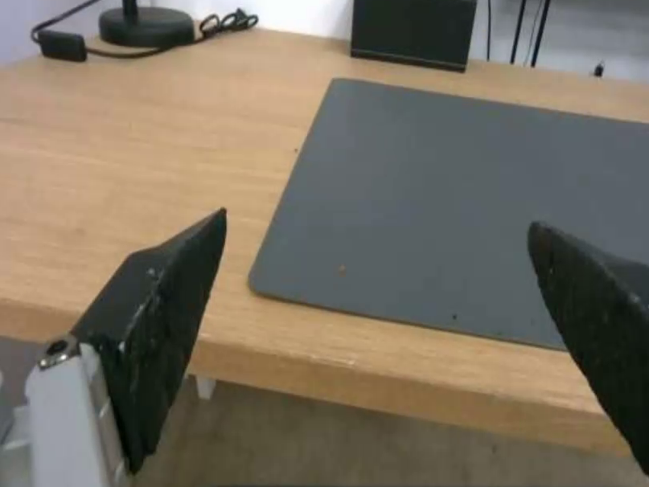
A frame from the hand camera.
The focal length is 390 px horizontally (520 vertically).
- Looking at this photo, what's the depth of the point at (221,71)?
A: 56.6 centimeters B: 80.2 centimeters
- A
- How far back from the lens is the point at (235,218)?
A: 9.9 centimeters B: 17.4 centimeters C: 30.6 centimeters D: 53.7 centimeters
- C
- How far off is the point at (634,170) from whoever took this picture?
A: 21.1 centimeters B: 40.6 centimeters C: 78.4 centimeters
- B
- Estimate, in the real 3D scene, the distance from the point at (531,46) to the point at (408,88).
A: 90.9 centimeters B: 154.7 centimeters C: 448.7 centimeters D: 263.5 centimeters
- D
- I'm trying to tell which is farther from the camera, the point at (429,355) or the point at (412,30).
A: the point at (429,355) B: the point at (412,30)
- B
